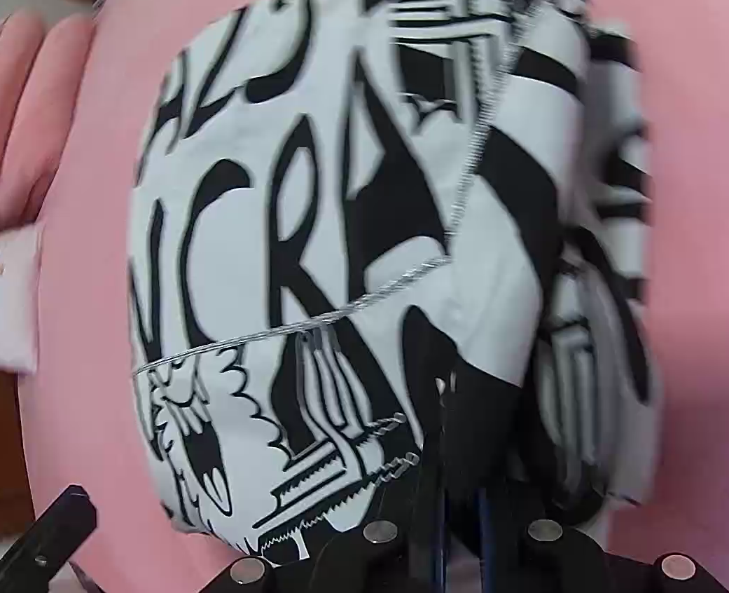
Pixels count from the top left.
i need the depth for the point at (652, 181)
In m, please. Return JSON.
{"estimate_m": 0.136}

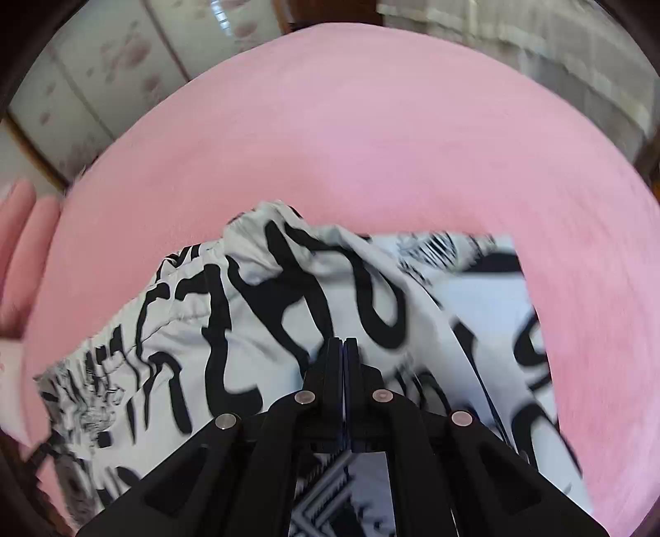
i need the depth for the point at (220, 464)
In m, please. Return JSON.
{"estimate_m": 0.045}

